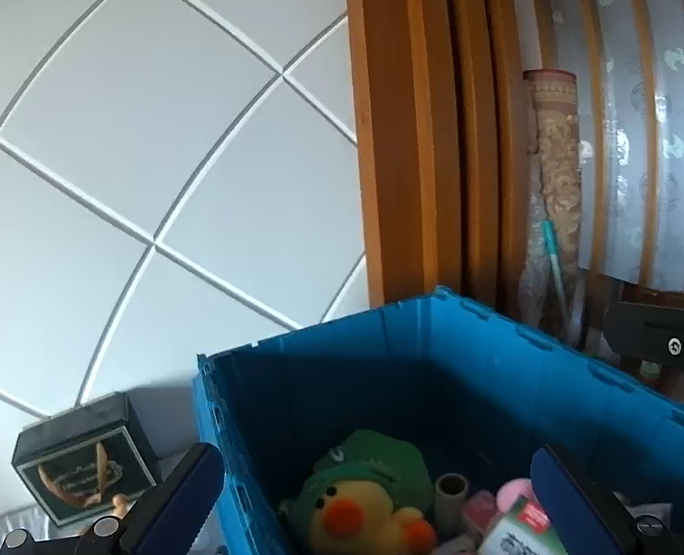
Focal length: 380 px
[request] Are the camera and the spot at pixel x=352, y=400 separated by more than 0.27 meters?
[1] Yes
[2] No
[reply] [1] Yes
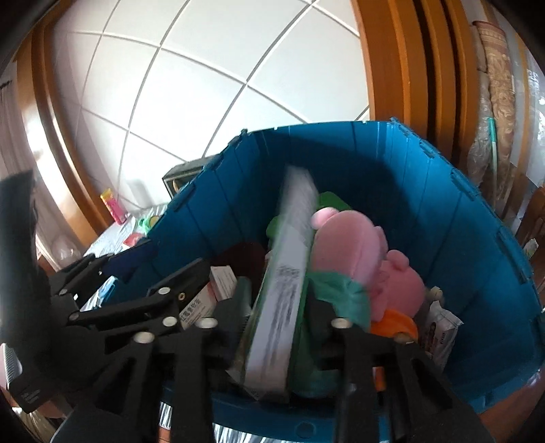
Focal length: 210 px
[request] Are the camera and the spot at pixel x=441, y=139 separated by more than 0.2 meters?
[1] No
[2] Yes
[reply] [2] Yes
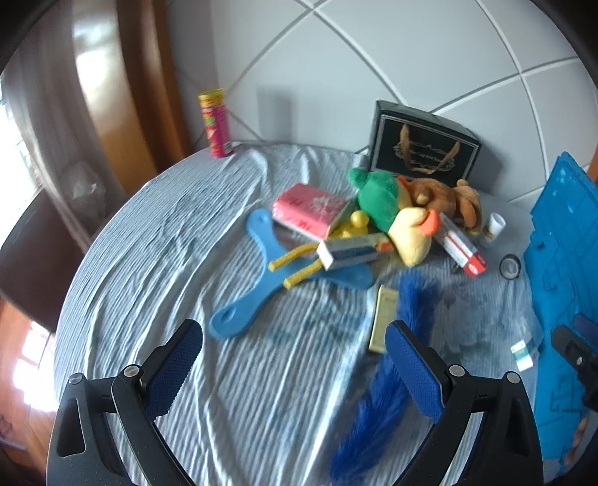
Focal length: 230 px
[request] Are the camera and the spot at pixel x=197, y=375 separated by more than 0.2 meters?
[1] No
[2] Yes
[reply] [2] Yes
